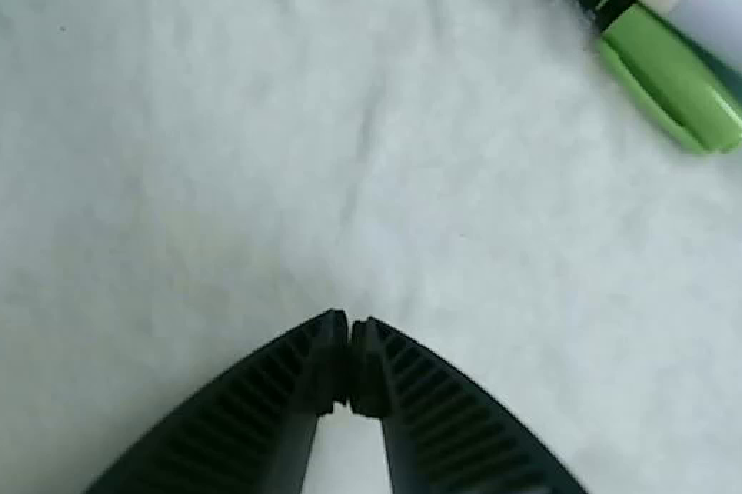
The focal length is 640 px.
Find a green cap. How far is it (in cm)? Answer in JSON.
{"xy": [672, 84], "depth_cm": 14.3}
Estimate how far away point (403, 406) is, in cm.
10.6
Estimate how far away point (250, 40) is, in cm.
15.1
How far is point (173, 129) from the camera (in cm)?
14.7
